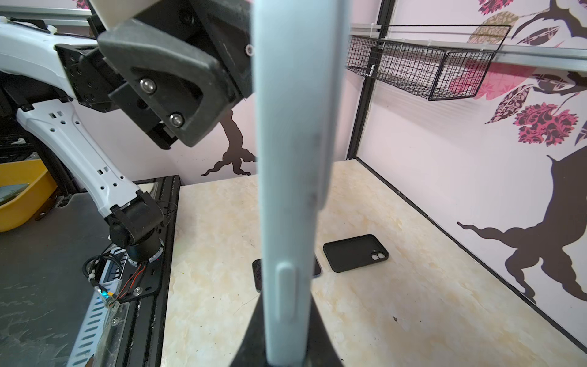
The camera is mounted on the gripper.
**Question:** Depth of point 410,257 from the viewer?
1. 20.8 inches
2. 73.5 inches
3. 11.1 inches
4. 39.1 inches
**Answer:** 1. 20.8 inches

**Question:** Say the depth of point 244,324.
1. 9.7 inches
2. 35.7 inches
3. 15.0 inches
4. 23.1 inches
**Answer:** 3. 15.0 inches

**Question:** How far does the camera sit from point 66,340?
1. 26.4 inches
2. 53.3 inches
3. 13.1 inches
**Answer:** 3. 13.1 inches

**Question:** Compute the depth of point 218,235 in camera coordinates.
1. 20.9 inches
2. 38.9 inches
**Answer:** 1. 20.9 inches

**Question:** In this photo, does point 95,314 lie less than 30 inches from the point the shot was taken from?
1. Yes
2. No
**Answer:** 1. Yes

